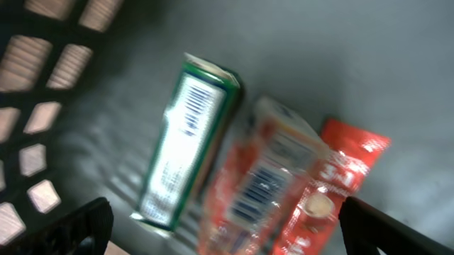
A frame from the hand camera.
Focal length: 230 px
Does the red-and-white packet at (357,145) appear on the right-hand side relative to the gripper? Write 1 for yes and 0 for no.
1
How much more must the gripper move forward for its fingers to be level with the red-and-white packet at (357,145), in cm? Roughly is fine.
4 cm
